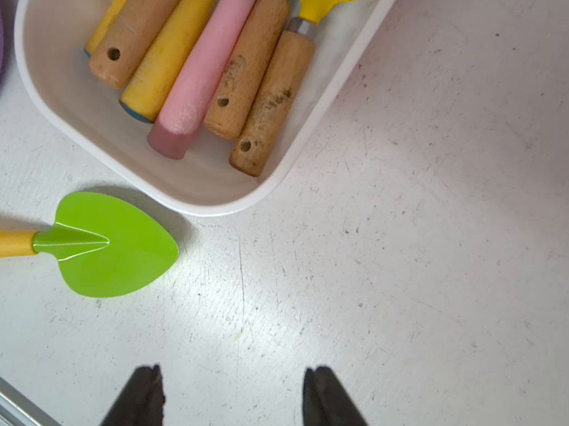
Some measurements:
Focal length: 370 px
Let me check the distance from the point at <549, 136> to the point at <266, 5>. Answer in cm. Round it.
Straight line: 18 cm.
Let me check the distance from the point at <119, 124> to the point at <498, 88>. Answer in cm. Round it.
Straight line: 22 cm.
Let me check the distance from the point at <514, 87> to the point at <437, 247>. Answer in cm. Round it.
Straight line: 10 cm.
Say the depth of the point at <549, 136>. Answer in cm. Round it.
Looks like 23 cm.
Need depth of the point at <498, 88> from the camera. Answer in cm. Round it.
Roughly 22 cm from the viewpoint.
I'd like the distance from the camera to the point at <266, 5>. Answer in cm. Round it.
Estimated at 20 cm.
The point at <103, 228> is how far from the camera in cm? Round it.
Looks like 25 cm.
